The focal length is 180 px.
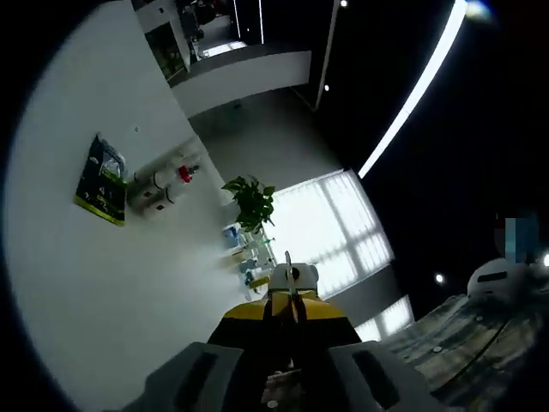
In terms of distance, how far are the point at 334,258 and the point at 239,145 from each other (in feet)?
7.79

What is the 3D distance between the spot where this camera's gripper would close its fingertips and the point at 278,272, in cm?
15.5

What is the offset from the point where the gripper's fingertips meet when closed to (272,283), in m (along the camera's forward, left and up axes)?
(0.141, 0.014, -0.050)

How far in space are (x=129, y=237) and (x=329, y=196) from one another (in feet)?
8.91

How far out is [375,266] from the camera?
8.092 ft

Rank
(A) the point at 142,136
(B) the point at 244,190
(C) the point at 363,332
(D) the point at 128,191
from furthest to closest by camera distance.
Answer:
(C) the point at 363,332 → (B) the point at 244,190 → (A) the point at 142,136 → (D) the point at 128,191

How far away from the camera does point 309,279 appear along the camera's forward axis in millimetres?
272

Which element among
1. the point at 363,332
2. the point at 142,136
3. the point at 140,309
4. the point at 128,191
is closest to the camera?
the point at 140,309

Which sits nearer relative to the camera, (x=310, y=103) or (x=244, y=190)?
(x=244, y=190)

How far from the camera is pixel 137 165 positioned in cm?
31.5

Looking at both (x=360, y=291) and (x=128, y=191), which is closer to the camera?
(x=128, y=191)

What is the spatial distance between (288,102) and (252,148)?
138.6cm

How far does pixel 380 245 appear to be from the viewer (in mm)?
2553

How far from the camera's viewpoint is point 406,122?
126.9 cm

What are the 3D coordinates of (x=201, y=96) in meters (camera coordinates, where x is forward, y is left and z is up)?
(2.034, 1.208, 1.787)

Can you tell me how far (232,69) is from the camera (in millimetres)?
1828

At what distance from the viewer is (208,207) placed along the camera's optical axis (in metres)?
0.87

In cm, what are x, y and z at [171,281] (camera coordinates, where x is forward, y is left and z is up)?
(32.4, 24.2, -14.0)

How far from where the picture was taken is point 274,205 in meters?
2.68

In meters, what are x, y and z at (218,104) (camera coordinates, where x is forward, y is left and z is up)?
(2.308, 1.015, 1.778)

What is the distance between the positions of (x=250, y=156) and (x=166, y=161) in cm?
272.9

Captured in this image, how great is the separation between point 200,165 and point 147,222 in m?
0.17

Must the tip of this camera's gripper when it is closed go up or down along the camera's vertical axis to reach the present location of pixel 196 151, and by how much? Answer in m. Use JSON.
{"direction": "up", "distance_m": 0.173}

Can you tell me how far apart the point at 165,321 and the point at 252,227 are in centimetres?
99.4

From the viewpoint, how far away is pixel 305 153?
287.4cm

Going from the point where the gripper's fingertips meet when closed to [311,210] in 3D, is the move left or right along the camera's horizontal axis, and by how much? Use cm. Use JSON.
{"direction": "right", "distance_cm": 43.0}

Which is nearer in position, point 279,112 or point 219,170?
point 219,170
